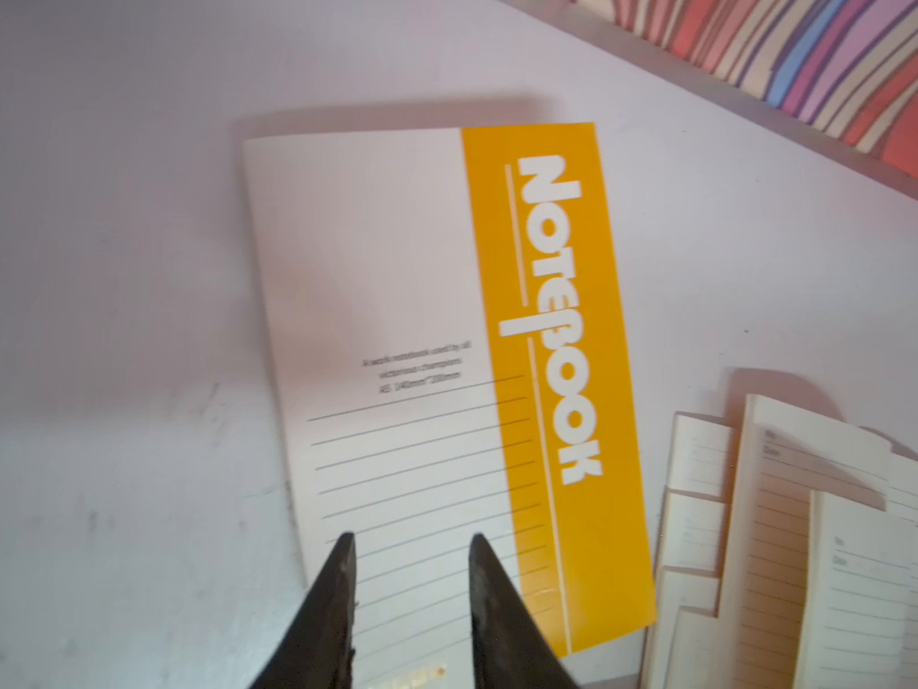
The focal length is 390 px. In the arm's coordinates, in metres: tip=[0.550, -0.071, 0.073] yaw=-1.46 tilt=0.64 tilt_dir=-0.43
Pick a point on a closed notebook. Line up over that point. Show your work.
Closed notebook: pixel (427, 333)
Where the gripper would land: (357, 491)
Offset right in the picture ≈ 0.028 m
Offset up in the picture ≈ 0.057 m
Picture right, in the arm's axes = (cos(yaw), sin(yaw)) = (cos(-1.46), sin(-1.46)) = (0.111, -0.994)
Picture up, in the arm's axes = (-sin(yaw), cos(yaw)) = (0.994, 0.111)
Move = offset right × picture right + offset up × picture up = 0.028 × (0.111, -0.994) + 0.057 × (0.994, 0.111) = (0.060, -0.022) m
Target = tip + move = (0.550, -0.071) + (0.060, -0.022) = (0.610, -0.093) m
Distance to move = √(0.060² + (-0.022)²) = 0.064 m
Lined up already (within 0.02 m)? 0.064 ≥ 0.02, so no
